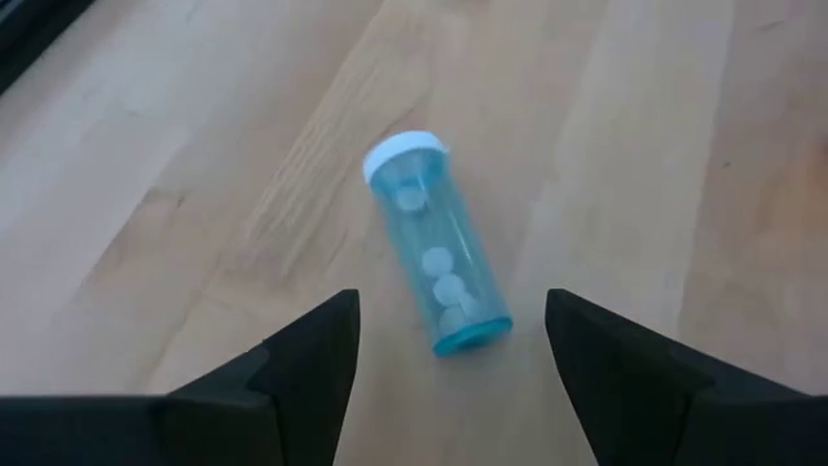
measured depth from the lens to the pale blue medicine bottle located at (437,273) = 0.113 m.
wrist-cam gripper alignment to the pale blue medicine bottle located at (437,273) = Left 0.005 m, up 0.007 m.
